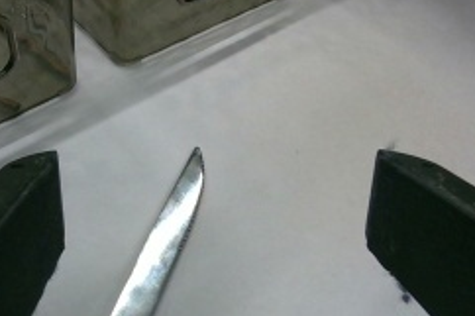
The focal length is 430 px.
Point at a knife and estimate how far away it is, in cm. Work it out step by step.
Location: (154, 267)
Endpoints: (136, 262), (168, 278)
Apparent size = √((168 − 136)² + (278 − 262)²) = 36 px
True size ≈ 1.4 cm
Depth = focal length × true size / apparent size = 430 × 1.4 / 36 = 16.7 cm
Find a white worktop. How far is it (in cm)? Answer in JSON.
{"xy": [354, 87], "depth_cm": 25.9}
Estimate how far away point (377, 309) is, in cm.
17.6
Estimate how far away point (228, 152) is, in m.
0.21
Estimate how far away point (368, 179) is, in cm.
21.7
